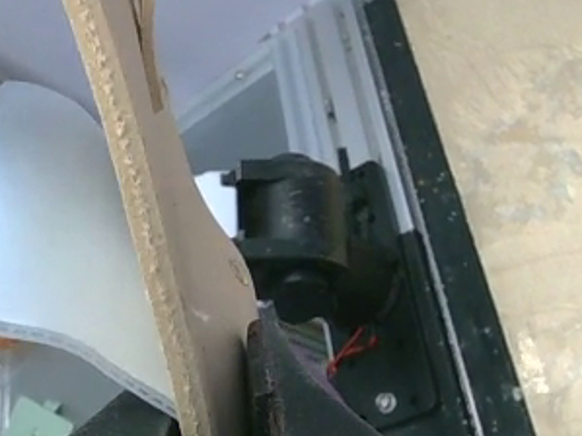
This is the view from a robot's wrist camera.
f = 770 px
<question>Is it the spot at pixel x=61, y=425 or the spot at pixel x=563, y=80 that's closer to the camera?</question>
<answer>spot at pixel x=563, y=80</answer>
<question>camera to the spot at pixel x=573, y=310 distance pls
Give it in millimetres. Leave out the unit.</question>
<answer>465</answer>
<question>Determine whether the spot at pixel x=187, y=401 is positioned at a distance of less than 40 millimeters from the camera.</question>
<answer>no</answer>
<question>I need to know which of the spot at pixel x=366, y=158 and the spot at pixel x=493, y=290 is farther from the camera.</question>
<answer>spot at pixel x=366, y=158</answer>
